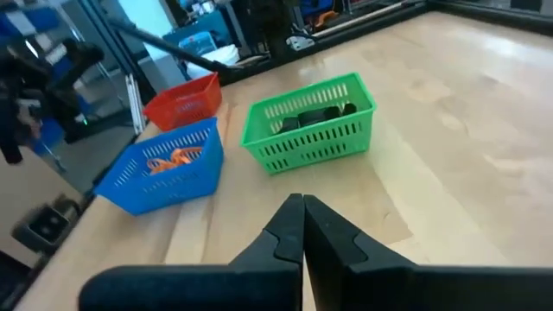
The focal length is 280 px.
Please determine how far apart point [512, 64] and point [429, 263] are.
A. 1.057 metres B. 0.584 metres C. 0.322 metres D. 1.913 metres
C
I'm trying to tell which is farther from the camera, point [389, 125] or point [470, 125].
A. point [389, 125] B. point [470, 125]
A
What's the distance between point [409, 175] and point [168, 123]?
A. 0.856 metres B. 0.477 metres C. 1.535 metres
B
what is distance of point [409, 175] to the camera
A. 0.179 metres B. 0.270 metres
B
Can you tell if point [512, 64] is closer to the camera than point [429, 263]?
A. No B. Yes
A
